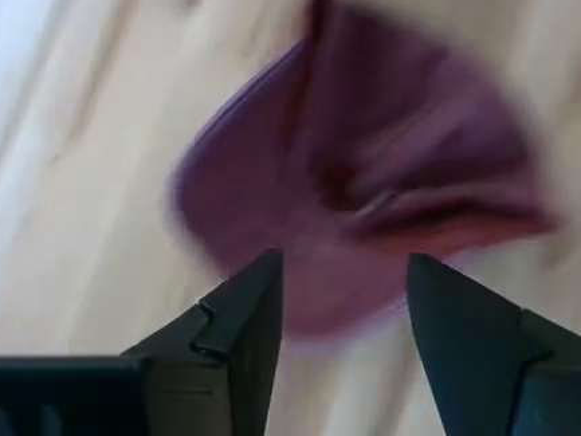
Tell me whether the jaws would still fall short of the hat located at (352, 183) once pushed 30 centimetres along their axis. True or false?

false

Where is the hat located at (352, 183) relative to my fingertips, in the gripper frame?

1.4 centimetres to the right; 3.5 centimetres down; 18.4 centimetres forward

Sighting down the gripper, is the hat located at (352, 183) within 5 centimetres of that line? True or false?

true

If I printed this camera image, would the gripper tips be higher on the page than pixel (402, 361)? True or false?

true

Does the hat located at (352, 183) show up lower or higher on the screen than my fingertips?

higher

